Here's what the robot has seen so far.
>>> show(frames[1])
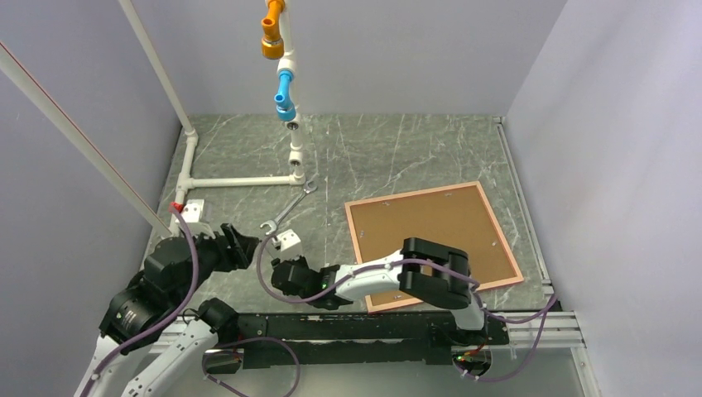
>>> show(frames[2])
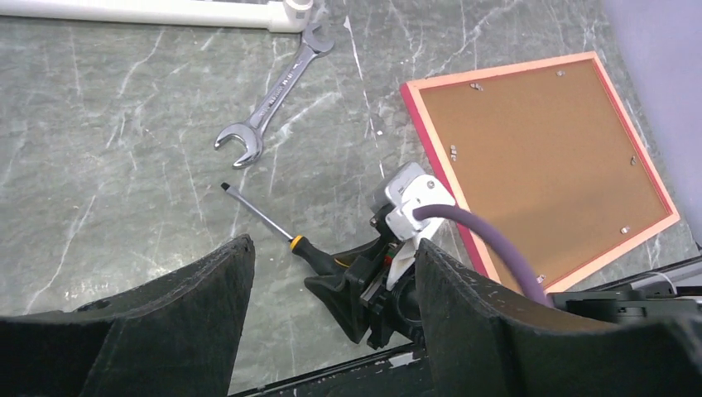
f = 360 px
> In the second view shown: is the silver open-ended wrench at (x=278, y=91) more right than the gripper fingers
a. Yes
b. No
b. No
